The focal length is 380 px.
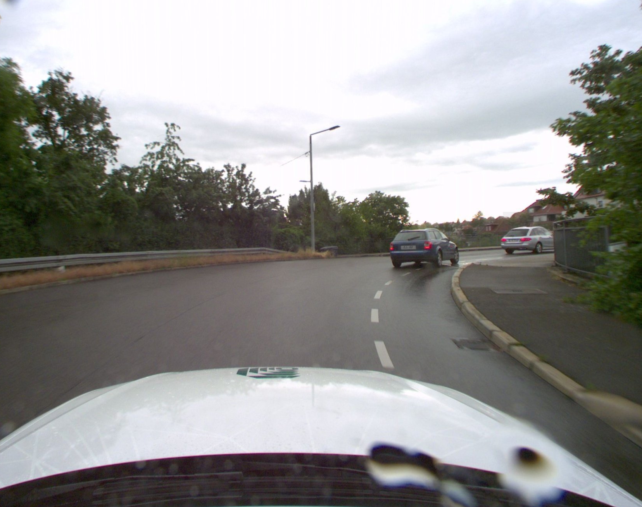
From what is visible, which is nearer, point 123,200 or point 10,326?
point 10,326

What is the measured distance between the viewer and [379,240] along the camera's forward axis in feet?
106

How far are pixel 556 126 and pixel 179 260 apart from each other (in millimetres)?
13123

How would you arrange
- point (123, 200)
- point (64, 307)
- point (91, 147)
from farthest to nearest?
point (91, 147)
point (123, 200)
point (64, 307)

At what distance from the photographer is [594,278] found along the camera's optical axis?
696cm

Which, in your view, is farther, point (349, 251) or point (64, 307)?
point (349, 251)

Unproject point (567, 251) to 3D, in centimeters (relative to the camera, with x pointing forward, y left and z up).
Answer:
(959, -545, 10)

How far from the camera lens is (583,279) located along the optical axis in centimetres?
726

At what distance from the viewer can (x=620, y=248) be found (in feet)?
20.4

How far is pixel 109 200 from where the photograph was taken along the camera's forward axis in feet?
48.9

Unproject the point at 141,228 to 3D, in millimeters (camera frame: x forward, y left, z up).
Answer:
(16557, 8535, 1152)

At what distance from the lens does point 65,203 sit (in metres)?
12.0

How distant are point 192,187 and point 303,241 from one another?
11.0 meters

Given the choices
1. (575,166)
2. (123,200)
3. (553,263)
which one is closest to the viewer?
(575,166)

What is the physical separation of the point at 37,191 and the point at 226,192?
38.3 feet

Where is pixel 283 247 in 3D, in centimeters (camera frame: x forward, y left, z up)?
(2720, 298, 47)

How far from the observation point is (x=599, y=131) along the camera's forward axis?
6777 mm

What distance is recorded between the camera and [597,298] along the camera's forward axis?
6434mm

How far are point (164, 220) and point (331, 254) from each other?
1140 centimetres

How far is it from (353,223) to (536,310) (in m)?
24.3

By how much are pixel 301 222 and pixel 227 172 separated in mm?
13562

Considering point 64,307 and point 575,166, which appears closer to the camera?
point 64,307

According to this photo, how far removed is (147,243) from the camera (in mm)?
16941
